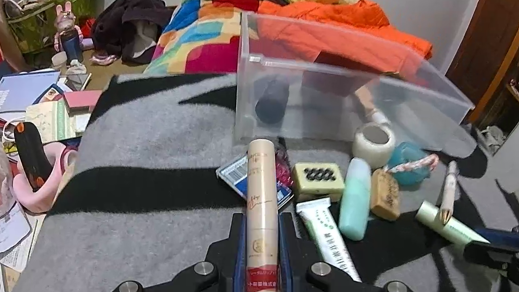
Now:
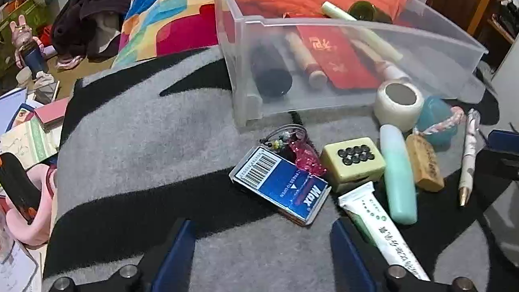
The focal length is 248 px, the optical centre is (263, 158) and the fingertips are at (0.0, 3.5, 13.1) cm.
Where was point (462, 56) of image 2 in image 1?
[451, 111]
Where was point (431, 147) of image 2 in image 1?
[396, 184]
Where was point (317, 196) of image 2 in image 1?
[279, 199]
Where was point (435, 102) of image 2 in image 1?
[410, 148]
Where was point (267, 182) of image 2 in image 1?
[243, 181]
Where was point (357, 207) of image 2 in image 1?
[310, 214]
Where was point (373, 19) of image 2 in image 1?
[378, 72]
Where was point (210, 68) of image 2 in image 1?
[224, 91]
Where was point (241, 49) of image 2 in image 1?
[244, 80]
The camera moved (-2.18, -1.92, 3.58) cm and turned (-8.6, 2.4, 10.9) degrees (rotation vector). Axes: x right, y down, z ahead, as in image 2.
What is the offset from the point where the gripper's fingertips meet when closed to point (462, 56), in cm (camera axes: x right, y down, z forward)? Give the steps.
In image 1: (451, 111)
Lens distortion: too large to triangulate
Depth by eye ≈ 16.0 cm
Right of the camera ≈ 18.4 cm
Down from the camera ≈ -9.5 cm
From the fingertips = (right, down, depth) − fingertips = (18.4, -9.5, 16.0) − (0.0, 3.5, 13.1) = (18.4, -13.0, 2.9) cm
Would the fingertips close on that exact spot? no
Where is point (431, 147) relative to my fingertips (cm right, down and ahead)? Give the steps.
In image 1: (396, 184)
Lens distortion: too large to triangulate
Depth by eye ≈ 15.1 cm
Right of the camera ≈ 12.2 cm
Down from the camera ≈ -0.8 cm
From the fingertips = (right, down, depth) − fingertips = (12.2, -0.8, 15.1) − (0.0, 3.5, 13.1) = (12.2, -4.3, 2.0) cm
Would the fingertips close on that exact spot? no
